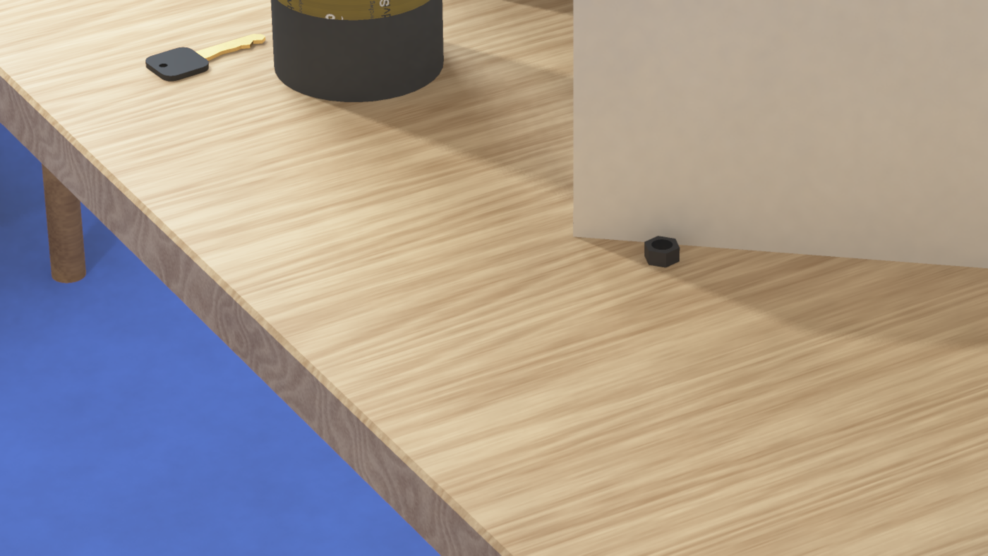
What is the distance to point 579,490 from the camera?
1221 mm

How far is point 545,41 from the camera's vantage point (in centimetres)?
153.6

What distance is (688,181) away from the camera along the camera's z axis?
135.9cm

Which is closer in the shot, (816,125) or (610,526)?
(610,526)

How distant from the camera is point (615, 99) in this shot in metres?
1.346

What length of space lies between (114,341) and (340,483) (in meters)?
0.274

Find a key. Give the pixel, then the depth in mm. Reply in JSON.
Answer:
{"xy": [194, 61], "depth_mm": 1515}

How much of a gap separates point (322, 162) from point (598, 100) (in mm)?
147

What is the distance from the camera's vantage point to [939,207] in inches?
52.95

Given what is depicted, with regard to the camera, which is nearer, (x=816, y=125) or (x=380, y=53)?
(x=816, y=125)

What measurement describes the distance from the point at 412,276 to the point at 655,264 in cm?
9.7

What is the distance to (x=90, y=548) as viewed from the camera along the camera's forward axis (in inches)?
94.97

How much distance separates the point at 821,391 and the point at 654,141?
13.6cm

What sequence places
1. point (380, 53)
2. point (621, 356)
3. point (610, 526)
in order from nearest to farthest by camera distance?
point (610, 526) → point (621, 356) → point (380, 53)

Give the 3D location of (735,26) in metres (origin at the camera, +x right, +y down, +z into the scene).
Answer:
(0.094, -0.098, 1.321)

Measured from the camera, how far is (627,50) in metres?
1.334

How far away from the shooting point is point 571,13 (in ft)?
5.120

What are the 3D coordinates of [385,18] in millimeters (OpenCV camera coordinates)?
(-47, -112, 1468)
